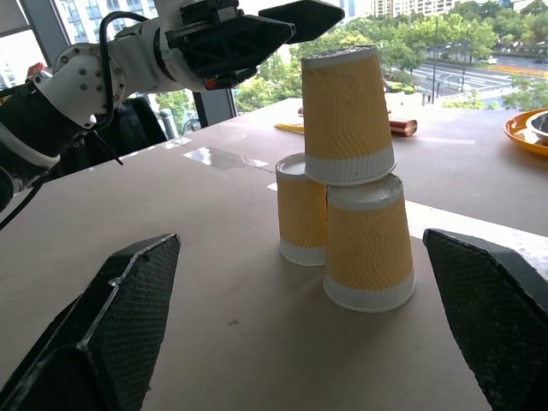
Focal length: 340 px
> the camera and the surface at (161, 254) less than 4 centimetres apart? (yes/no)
No.
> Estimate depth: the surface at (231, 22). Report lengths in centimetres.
20.5 centimetres.
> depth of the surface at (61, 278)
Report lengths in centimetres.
35.8 centimetres.
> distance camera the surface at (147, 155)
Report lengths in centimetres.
71.4 centimetres.
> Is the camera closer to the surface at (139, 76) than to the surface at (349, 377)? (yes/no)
No.
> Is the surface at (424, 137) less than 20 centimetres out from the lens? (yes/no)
No.
